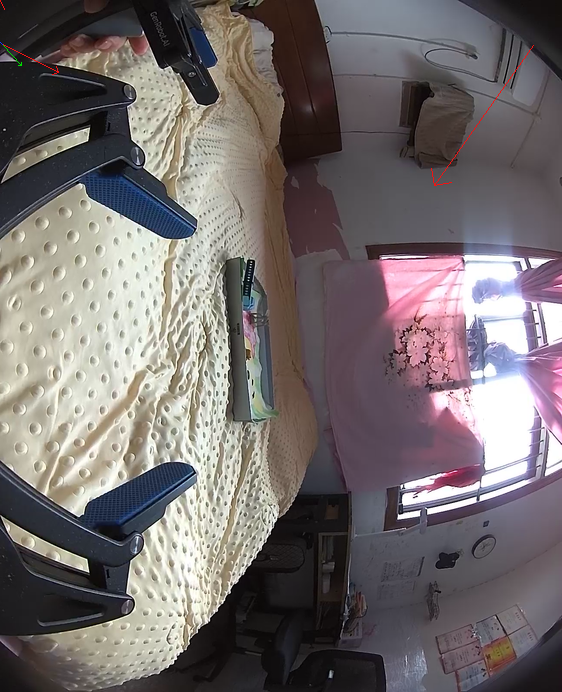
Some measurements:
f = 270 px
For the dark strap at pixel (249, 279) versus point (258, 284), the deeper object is point (258, 284).
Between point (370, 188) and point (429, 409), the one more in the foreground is point (429, 409).
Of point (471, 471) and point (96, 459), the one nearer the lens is point (96, 459).
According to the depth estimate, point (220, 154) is 0.50 m from the camera.
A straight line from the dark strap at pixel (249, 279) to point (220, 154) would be 0.33 m long.
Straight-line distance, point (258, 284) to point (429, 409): 1.21 m.
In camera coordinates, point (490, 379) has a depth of 1.23 m.
